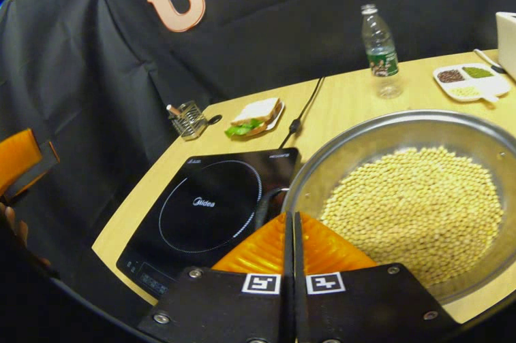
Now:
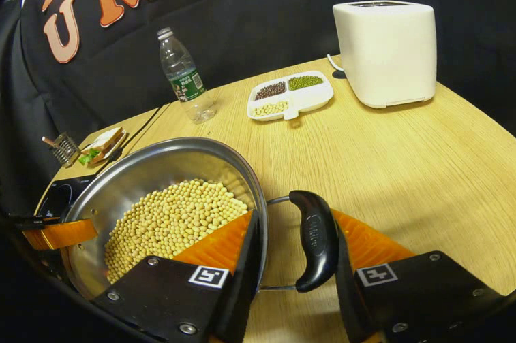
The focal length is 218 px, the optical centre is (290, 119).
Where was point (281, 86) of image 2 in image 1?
[456, 73]
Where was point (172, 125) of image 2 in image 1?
[354, 99]
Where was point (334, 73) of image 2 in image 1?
[492, 68]
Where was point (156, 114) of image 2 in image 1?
[317, 89]
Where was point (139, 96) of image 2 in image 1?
[281, 71]
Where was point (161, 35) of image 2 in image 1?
[365, 10]
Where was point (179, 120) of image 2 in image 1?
[365, 94]
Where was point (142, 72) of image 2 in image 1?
[290, 47]
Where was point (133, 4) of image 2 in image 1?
out of view
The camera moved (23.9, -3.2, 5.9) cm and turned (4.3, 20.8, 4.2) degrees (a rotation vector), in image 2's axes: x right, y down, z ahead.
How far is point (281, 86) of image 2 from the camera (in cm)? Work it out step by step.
In image 1: (456, 73)
Lens distortion: too large to triangulate
Estimated depth ≈ 44.5 cm
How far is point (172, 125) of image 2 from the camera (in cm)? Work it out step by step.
In image 1: (354, 99)
Lens distortion: too large to triangulate
Estimated depth ≈ 45.2 cm
